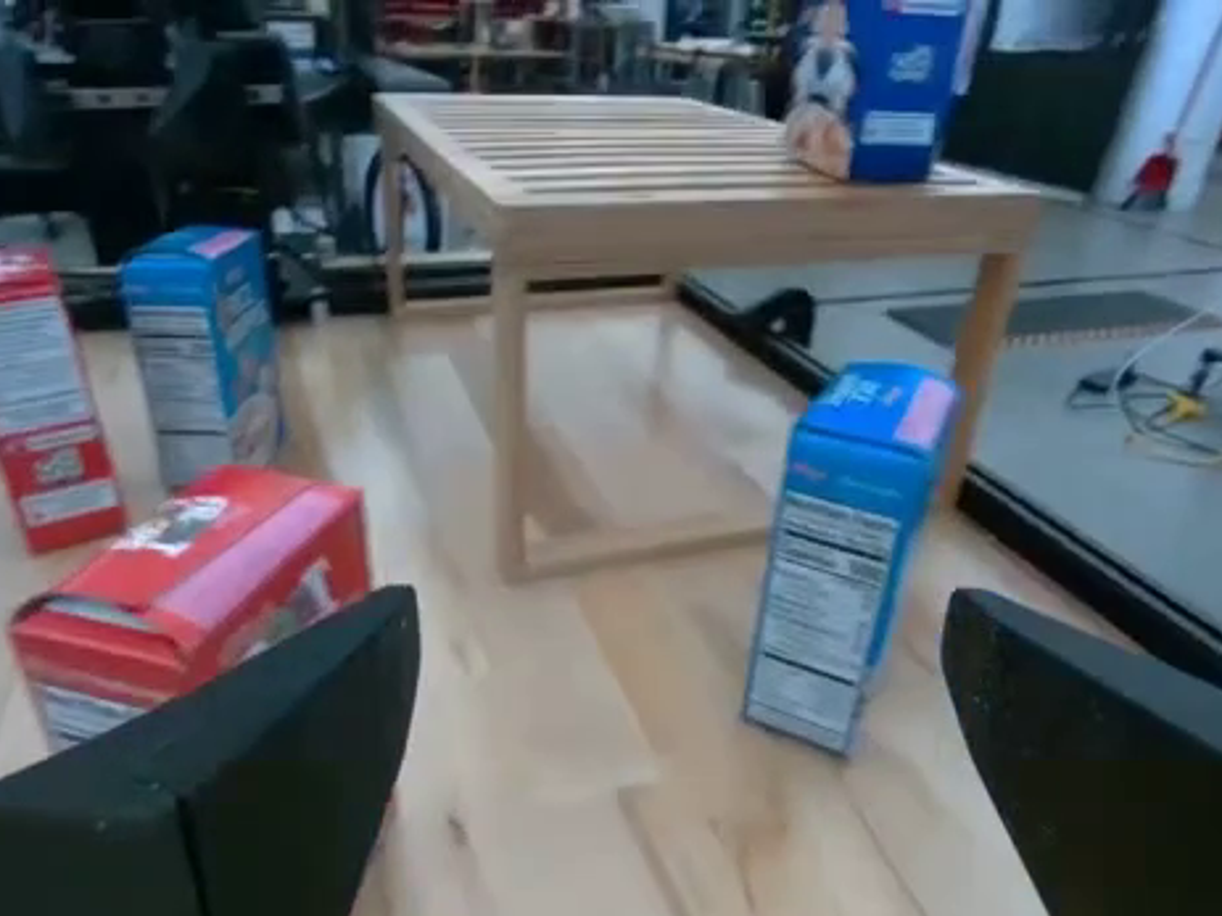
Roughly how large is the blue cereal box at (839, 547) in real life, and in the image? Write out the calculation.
True size: about 13.4 cm
Endpoints: (789, 733), (888, 366)
Apparent size = sqrt((888 - 789)^2 + (733 - 366)^2) = 380 px
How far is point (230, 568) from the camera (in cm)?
18.4
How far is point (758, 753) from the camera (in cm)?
30.1
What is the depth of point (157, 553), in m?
0.183
